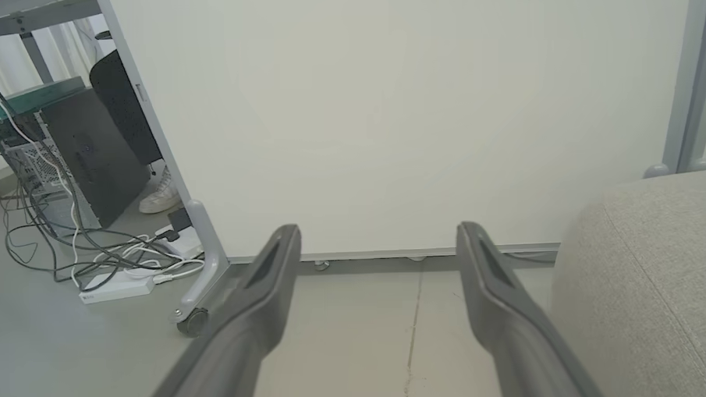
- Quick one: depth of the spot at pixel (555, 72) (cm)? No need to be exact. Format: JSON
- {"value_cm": 59}
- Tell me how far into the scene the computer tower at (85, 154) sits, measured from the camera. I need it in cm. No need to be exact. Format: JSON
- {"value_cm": 134}
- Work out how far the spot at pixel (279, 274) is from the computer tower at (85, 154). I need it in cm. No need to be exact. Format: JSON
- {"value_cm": 156}
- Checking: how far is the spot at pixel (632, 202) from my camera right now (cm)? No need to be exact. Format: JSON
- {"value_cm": 38}
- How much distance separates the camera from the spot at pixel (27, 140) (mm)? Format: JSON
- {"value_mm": 1188}
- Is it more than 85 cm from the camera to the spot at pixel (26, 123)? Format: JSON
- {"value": true}
